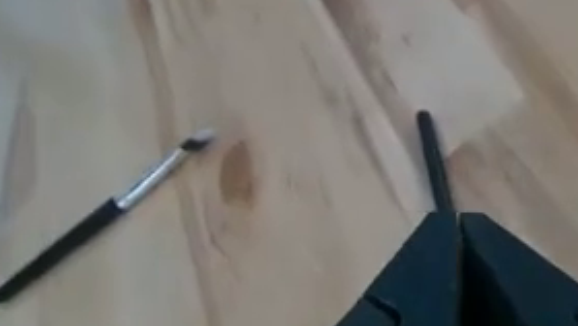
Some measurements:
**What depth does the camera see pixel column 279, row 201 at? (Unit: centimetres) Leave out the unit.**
25.4

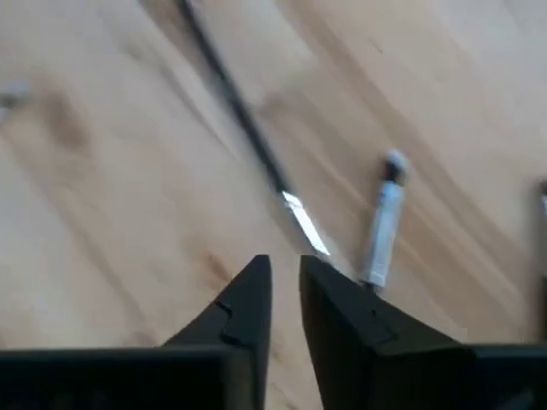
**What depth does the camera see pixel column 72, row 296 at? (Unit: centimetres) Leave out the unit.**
17.3

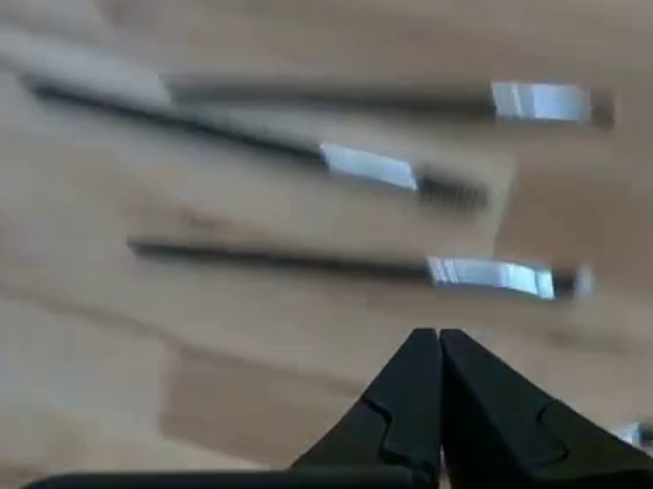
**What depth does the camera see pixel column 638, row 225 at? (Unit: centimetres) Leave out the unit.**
17.3

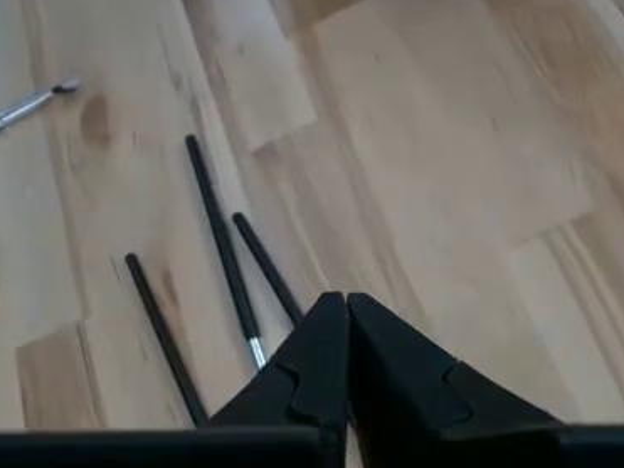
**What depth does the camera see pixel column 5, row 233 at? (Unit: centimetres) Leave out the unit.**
28.1

